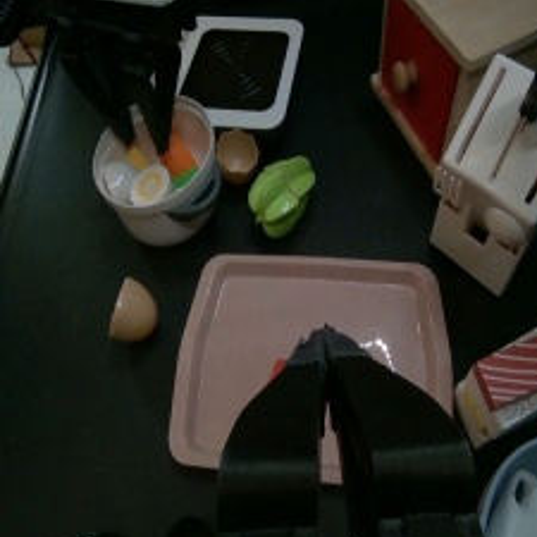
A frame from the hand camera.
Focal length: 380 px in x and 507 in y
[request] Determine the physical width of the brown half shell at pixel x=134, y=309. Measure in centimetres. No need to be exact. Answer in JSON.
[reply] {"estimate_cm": 3}
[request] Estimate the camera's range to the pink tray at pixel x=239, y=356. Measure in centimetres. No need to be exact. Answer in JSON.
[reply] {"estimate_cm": 31}
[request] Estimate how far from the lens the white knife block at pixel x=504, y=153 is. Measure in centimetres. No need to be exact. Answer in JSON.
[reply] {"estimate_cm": 24}
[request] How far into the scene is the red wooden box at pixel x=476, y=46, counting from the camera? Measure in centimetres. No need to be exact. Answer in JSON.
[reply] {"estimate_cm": 28}
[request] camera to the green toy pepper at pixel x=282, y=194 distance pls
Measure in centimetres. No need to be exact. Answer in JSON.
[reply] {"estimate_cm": 33}
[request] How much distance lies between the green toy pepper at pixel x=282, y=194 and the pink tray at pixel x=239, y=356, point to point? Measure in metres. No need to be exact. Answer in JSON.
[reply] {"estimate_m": 0.11}
